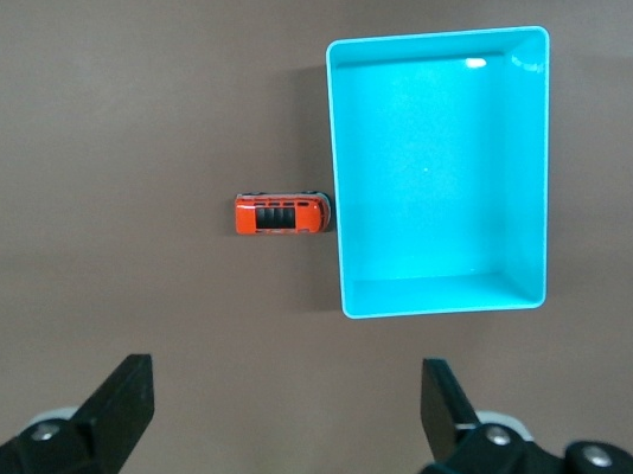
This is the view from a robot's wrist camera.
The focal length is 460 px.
Query: In the real world, how wide is the light cyan-blue rectangular plastic box near (528, 170) (cm)? Number only.
Result: 26.0
